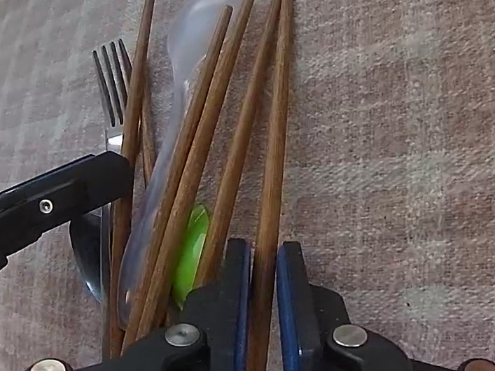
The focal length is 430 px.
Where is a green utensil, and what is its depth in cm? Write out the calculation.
Location: (193, 247)
Endpoints: (177, 305), (204, 206)
Size in pixels = sqrt((204 - 177)**2 + (305 - 206)**2) = 103 px
True size ~ 3.6 cm
Depth = focal length * true size / size in pixels = 430 * 3.6 / 103 = 15.0 cm
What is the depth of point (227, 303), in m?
0.09
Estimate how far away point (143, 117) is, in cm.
18.3
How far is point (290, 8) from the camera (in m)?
0.16
